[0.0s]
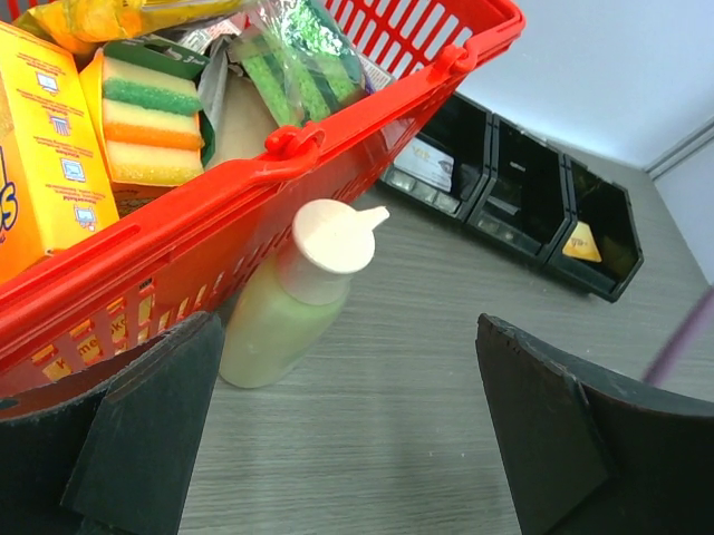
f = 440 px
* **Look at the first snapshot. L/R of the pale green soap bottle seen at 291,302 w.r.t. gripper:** left
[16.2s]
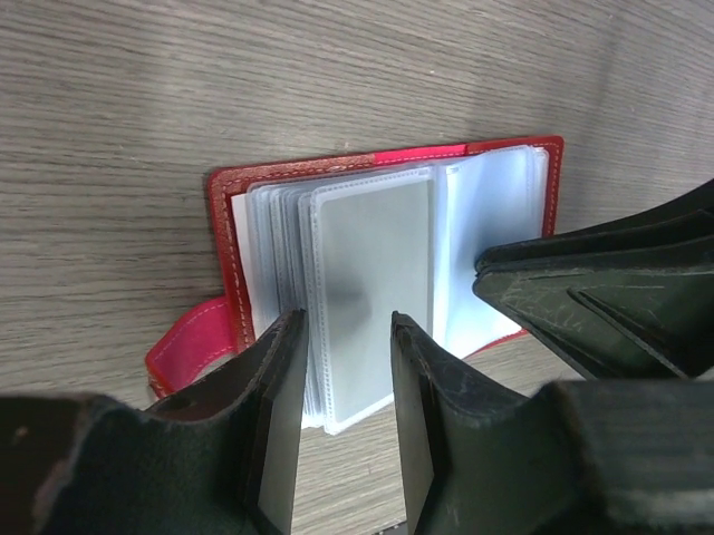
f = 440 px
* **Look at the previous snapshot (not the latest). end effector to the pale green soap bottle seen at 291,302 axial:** 67 millimetres
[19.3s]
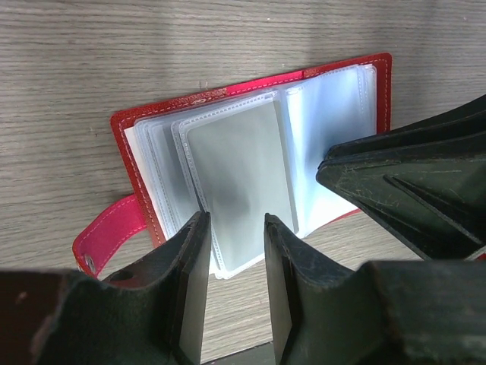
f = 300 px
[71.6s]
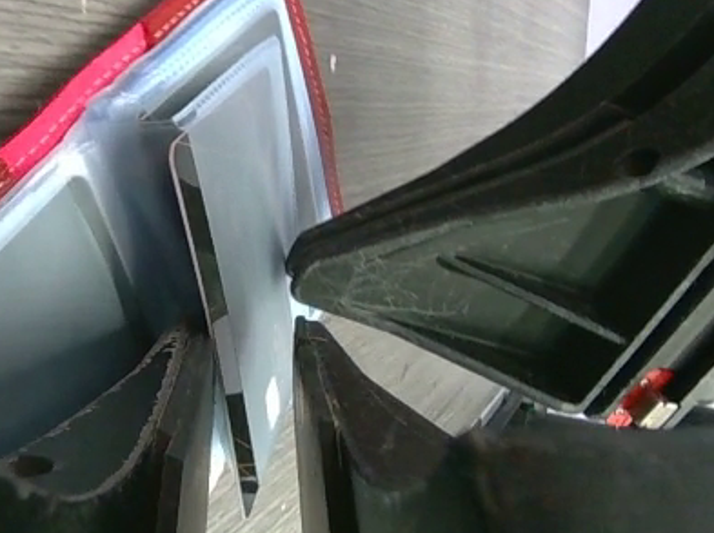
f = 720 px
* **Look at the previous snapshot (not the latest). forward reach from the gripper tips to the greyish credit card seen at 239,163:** 28 millimetres
